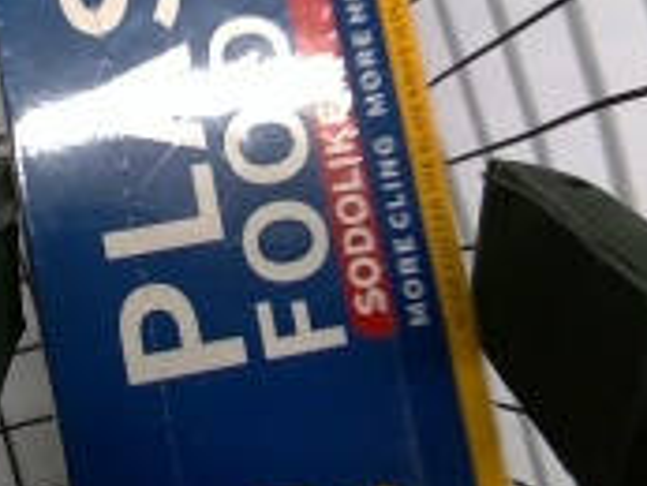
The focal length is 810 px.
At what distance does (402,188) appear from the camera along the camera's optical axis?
0.087 m

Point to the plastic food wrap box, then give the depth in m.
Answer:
(237, 222), 0.082 m

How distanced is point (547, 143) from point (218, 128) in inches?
4.35

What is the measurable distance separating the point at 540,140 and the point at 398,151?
9.7cm

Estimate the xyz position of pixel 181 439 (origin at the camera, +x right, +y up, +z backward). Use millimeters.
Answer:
(-14, -19, -79)

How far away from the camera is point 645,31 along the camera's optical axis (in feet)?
0.604

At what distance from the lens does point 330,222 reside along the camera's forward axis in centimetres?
8.5

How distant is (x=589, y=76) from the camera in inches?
7.11

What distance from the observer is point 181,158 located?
0.081 metres

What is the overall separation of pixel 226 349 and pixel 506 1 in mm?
123

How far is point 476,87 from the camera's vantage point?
6.86 inches

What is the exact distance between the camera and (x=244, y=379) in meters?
0.081

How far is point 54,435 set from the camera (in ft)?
0.492

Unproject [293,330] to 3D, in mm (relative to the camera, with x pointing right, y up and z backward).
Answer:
(-3, -9, -83)

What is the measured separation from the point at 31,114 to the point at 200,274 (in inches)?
0.93
